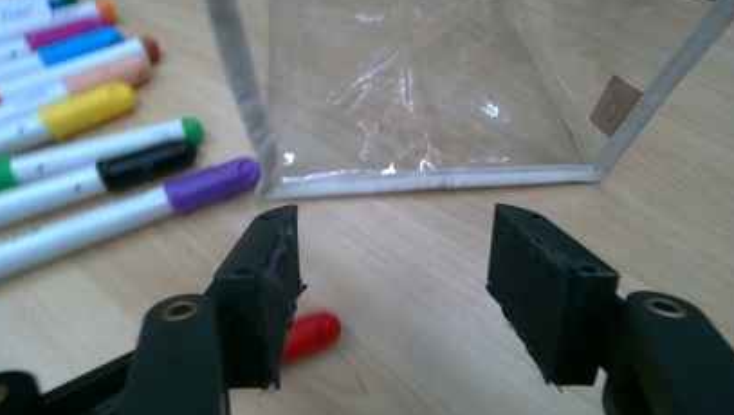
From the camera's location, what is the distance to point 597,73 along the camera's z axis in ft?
0.976

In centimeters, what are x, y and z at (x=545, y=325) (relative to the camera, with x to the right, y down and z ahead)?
(3.5, 2.3, 7.7)

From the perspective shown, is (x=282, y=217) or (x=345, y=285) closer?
(x=282, y=217)

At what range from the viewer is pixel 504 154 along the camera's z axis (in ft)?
0.798

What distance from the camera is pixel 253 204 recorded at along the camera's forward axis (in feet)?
0.674

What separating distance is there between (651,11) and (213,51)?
14.96 inches

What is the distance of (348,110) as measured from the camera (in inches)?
9.72

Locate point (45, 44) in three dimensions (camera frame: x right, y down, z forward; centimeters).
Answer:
(-19.3, -9.8, 23.1)

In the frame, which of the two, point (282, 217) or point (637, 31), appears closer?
point (282, 217)

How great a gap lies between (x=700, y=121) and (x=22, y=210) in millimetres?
417

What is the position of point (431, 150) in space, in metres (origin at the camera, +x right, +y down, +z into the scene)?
(0.039, -0.034, 0.238)

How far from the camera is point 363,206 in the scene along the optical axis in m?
0.213

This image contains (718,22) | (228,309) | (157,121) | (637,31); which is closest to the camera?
(228,309)

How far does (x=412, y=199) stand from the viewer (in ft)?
0.717

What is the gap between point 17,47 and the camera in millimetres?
226

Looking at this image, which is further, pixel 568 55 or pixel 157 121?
pixel 568 55

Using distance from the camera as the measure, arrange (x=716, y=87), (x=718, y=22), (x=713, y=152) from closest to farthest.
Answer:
(x=718, y=22), (x=713, y=152), (x=716, y=87)

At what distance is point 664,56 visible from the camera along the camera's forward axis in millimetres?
319

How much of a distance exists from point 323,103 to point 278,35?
0.075 metres

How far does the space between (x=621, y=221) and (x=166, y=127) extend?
0.260 m

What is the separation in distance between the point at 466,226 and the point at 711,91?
0.817ft

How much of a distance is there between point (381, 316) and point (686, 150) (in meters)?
0.239

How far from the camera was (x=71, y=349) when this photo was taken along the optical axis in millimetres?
161
